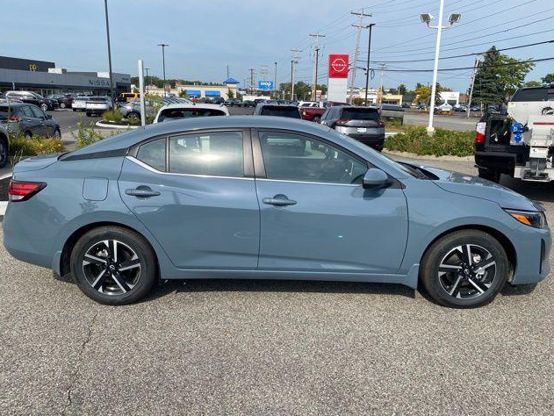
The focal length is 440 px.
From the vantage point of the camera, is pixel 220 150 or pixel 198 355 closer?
pixel 198 355

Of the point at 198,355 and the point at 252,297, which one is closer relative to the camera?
the point at 198,355

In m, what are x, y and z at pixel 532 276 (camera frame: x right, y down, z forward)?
(2.19, 0.59, 3.78)

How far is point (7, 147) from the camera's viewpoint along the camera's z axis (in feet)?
34.5

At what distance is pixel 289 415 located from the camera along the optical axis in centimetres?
255

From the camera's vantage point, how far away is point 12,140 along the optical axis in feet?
37.5

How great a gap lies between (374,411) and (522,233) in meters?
2.10

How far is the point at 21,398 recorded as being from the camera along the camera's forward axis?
266 centimetres

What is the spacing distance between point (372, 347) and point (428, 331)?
54 centimetres

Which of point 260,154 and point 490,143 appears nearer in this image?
point 260,154

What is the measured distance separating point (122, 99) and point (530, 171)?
162ft

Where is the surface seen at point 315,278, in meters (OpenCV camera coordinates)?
(0.33, 0.61, 3.80)

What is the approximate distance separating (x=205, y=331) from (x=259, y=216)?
1003mm

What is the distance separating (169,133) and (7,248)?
1.77 m

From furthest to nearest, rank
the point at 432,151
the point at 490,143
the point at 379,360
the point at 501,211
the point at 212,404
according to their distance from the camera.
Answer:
1. the point at 432,151
2. the point at 490,143
3. the point at 501,211
4. the point at 379,360
5. the point at 212,404

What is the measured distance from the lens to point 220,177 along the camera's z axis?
3.71 m

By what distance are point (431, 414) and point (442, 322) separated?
1.18m

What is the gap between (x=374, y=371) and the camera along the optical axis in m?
2.98

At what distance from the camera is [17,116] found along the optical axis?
13.6 metres

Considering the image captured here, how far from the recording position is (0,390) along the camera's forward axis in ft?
8.98

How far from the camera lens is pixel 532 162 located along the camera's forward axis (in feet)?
24.2

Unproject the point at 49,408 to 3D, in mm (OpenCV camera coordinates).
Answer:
(-1336, 1178, 2589)

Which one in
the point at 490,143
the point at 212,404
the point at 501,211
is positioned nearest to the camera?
the point at 212,404
